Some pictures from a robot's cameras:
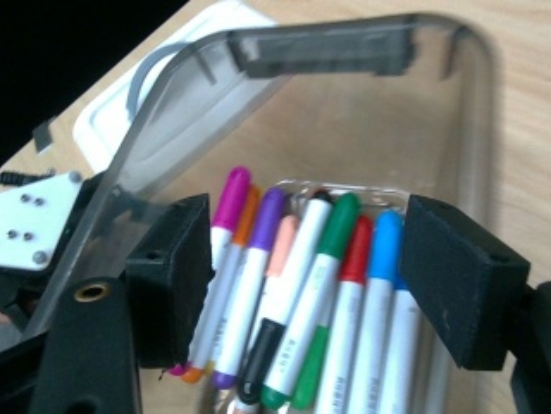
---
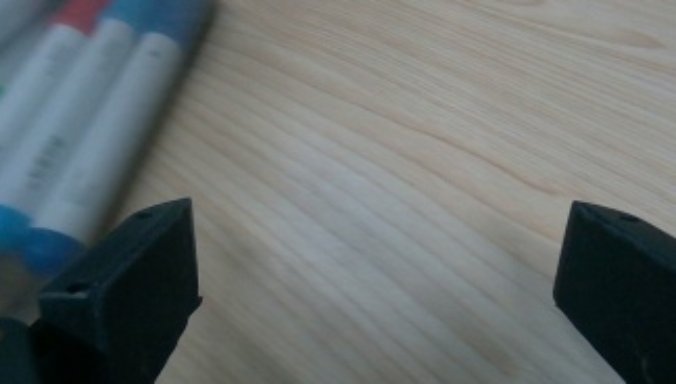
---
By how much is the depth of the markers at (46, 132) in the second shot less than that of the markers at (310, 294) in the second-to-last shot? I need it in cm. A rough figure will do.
10 cm
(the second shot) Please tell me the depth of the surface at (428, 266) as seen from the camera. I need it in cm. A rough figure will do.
13 cm
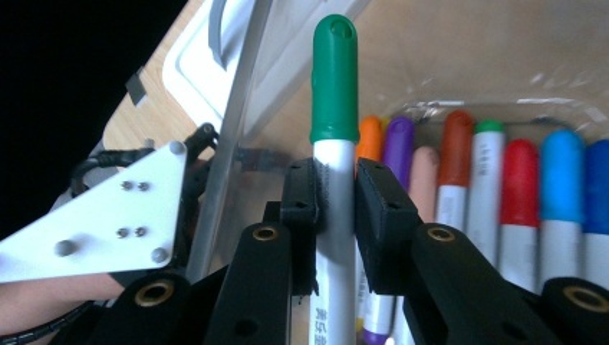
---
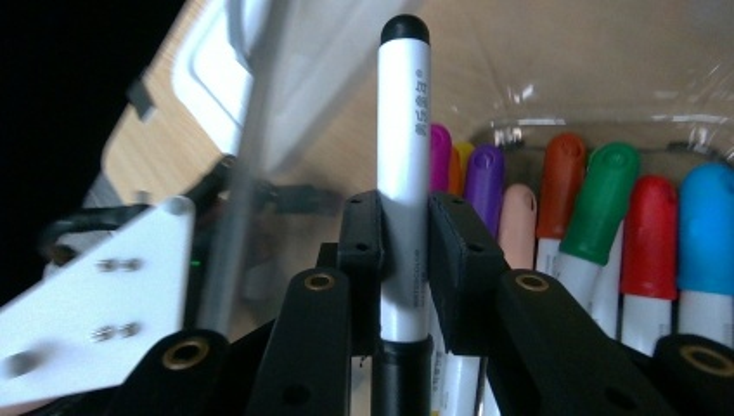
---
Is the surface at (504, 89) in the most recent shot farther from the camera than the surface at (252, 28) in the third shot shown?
yes
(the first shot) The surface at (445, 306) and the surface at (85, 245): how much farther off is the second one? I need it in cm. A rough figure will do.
9 cm
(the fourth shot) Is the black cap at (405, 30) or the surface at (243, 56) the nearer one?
the black cap at (405, 30)
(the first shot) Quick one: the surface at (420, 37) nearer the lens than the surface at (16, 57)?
yes
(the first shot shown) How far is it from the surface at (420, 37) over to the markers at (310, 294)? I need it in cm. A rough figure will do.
15 cm
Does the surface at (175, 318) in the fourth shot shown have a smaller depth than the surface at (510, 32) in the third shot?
yes
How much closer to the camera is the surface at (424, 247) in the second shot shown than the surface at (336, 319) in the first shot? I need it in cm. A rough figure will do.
9 cm
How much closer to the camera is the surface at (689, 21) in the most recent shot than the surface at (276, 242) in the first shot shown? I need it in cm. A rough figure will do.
9 cm
